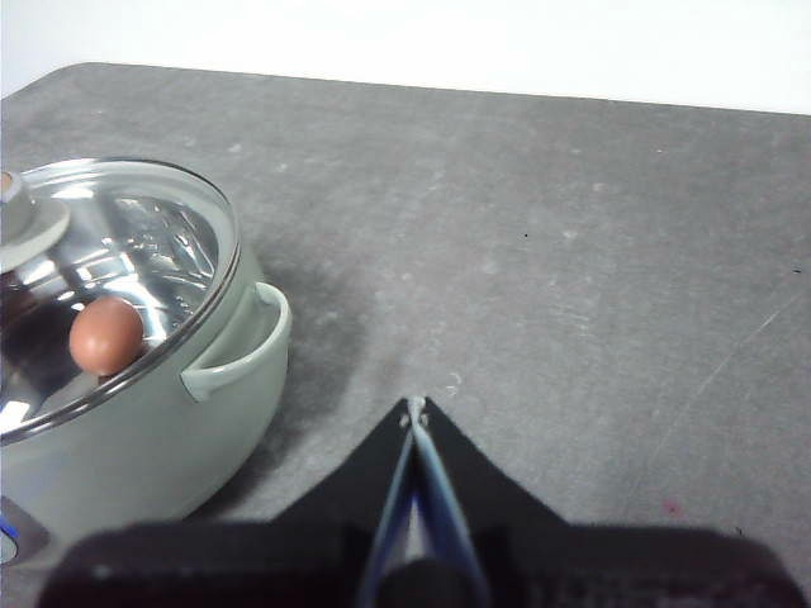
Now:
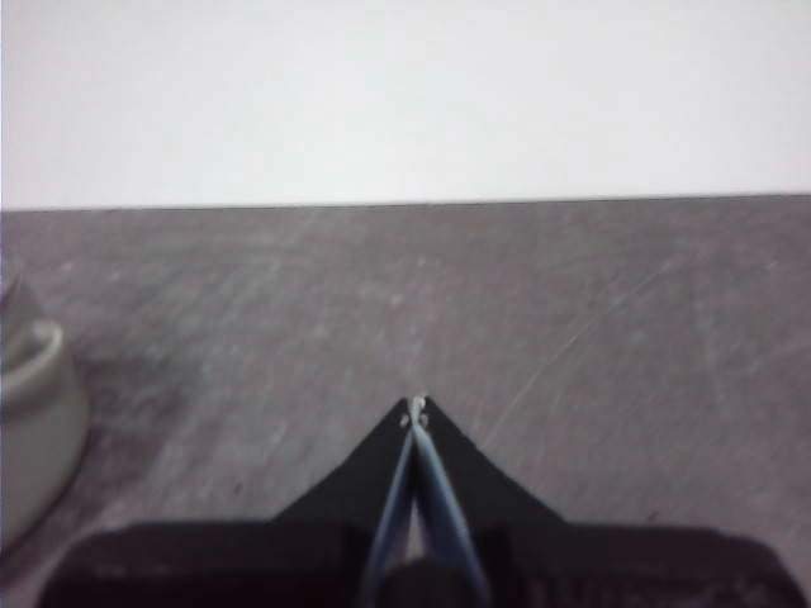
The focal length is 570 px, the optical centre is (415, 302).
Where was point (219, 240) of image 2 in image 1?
[379, 131]
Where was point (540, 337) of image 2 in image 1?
[734, 309]
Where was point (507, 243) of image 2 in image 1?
[701, 171]
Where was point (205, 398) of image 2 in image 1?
[383, 331]
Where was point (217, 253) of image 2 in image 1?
[378, 149]
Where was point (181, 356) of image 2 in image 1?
[356, 277]
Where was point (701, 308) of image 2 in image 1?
out of view
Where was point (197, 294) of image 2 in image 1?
[363, 201]
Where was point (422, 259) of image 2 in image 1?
[599, 181]
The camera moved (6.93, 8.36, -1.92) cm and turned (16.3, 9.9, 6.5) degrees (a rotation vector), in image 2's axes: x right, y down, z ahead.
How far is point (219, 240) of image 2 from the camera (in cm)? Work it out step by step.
In image 1: (379, 131)
Lens distortion: small
With the camera's turn undone = (379, 131) rotated by (-16.3, -9.9, -6.5) degrees = (271, 306)
Parallax in y = 306 - 240 = 66 px
Pixels from centre = 306 - 302 = 4 px
Depth = (focal length × move down - pixels from centre × move ahead) / parallax = (570 × 8.36 - 4 × (-1.92)) / 66 = (4765.2 - (-7.68)) / 66 = 4772.88 / 66 = 72.3 cm
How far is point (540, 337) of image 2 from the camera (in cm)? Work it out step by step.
In image 1: (734, 309)
Lens distortion: small
With the camera's turn undone = (734, 309) rotated by (-16.3, -9.9, -6.5) degrees = (631, 439)
Parallax in y = 439 - 337 = 102 px
Pixels from centre = 439 - 302 = 137 px
Depth = (focal length × move down - pixels from centre × move ahead) / parallax = (570 × 8.36 - 137 × (-1.92)) / 102 = (4765.2 - (-263.04)) / 102 = 5028.24 / 102 = 49.3 cm
